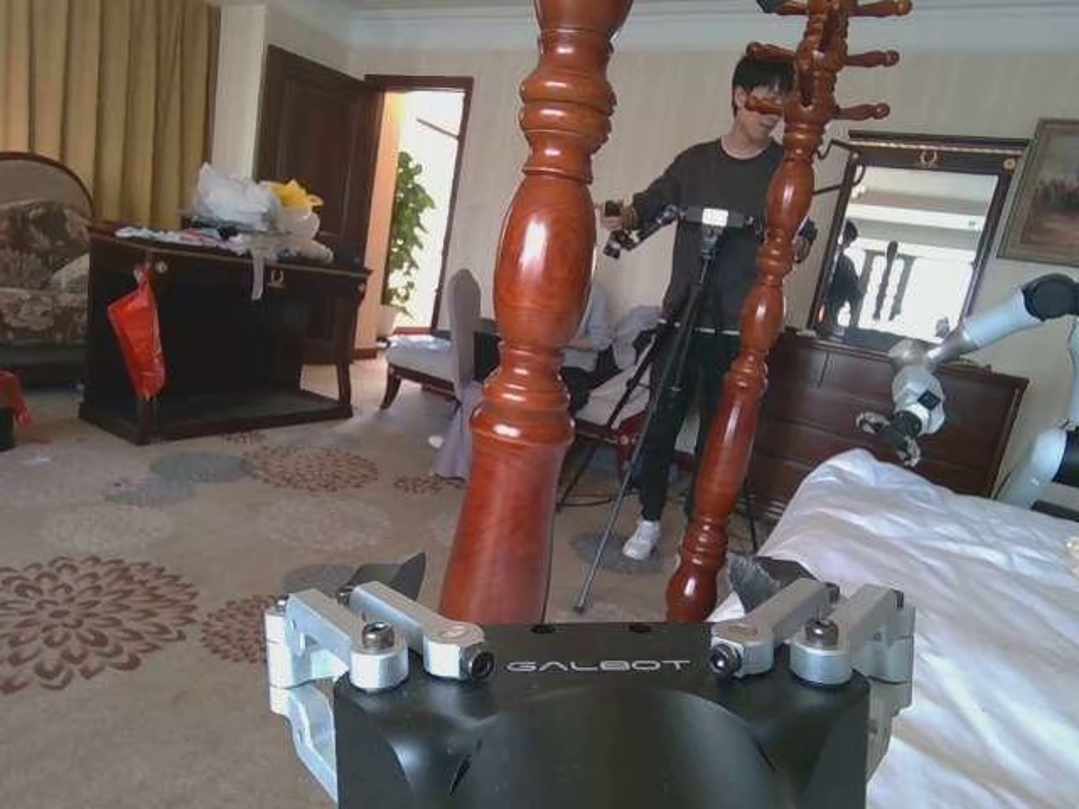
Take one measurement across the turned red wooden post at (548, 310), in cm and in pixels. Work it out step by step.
Real size ≈ 6.9 cm
Endpoints: (494, 302), (581, 315)
Apparent size = √((581 - 494)² + (315 - 302)²) = 88 px
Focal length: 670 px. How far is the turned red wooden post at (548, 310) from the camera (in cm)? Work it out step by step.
Depth = focal length × real size / apparent size = 670 × 6.9 / 88 = 52.5 cm
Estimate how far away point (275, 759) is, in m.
1.212
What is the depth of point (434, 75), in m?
4.446
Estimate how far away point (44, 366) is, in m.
2.865
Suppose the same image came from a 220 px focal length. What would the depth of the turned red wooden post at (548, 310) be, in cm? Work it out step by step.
Depth = focal length × real size / apparent size = 220 × 6.9 / 88 = 17.2 cm
